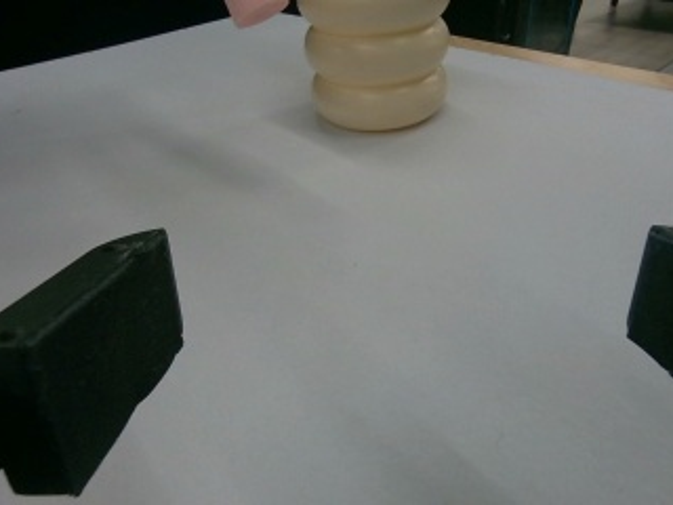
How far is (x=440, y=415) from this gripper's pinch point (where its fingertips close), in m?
0.07

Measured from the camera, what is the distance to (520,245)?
0.21 meters

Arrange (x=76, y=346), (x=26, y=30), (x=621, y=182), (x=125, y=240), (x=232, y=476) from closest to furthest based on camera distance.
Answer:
(x=76, y=346) < (x=125, y=240) < (x=232, y=476) < (x=621, y=182) < (x=26, y=30)

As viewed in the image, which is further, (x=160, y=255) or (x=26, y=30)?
(x=26, y=30)

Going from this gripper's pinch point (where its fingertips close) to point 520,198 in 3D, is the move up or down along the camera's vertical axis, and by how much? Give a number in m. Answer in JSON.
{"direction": "up", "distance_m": 0.036}

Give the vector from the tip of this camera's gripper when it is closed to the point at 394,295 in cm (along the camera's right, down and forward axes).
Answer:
(0.8, 1.2, 8.7)

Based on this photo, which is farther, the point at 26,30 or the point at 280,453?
the point at 26,30

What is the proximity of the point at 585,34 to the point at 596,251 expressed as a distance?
3302mm

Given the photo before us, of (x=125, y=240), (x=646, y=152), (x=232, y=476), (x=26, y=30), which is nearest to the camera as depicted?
(x=125, y=240)

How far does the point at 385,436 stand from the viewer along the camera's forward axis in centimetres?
14.8

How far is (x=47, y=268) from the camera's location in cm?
24.2

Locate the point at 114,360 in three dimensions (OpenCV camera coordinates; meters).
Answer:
(-0.034, 0.017, 0.073)

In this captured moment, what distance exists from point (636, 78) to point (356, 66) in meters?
0.30

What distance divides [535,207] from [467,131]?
0.10 meters

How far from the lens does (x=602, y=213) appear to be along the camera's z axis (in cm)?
22.6

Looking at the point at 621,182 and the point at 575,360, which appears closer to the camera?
the point at 575,360

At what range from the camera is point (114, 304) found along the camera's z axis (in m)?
0.07

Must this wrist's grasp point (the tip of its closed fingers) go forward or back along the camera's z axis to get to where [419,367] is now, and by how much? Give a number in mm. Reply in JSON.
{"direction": "forward", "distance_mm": 57}

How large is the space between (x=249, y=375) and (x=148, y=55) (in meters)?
0.49

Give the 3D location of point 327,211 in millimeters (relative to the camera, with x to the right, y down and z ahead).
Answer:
(-5, -23, 256)

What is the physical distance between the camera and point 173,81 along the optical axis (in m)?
0.46

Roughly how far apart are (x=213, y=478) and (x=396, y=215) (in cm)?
15.2

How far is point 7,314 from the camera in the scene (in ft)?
0.21

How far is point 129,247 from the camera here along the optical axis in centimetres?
8.3

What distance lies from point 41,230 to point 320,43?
0.672 ft

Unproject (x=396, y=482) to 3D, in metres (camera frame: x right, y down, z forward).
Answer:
(0.018, 0.069, 0.136)

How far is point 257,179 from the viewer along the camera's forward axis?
0.959 feet
